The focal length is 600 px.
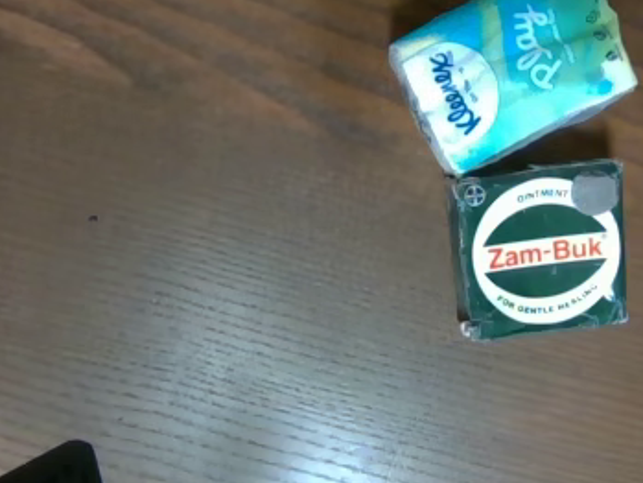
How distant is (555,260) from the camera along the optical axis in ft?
0.71

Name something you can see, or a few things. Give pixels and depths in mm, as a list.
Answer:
- green tin (544,251): 216 mm
- tissue pack (516,59): 199 mm

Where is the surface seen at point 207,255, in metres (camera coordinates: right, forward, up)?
(-0.046, 0.250, -0.006)

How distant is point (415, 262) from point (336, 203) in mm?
40

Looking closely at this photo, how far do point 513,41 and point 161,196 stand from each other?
14.6cm

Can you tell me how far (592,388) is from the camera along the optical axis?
24.8cm

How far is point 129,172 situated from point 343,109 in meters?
0.09

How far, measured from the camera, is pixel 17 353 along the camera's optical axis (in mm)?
262

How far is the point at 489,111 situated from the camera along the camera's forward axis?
0.666 feet

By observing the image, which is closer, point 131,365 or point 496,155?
point 496,155

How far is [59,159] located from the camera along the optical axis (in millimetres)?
248

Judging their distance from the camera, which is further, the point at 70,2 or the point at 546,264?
the point at 70,2

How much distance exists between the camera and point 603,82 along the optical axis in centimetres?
19.9

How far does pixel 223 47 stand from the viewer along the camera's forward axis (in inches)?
9.32

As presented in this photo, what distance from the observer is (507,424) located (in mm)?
253

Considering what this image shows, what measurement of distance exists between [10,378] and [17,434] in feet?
0.08

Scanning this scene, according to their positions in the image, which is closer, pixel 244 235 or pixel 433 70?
pixel 433 70

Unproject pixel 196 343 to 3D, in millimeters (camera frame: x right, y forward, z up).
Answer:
(-52, 256, -43)
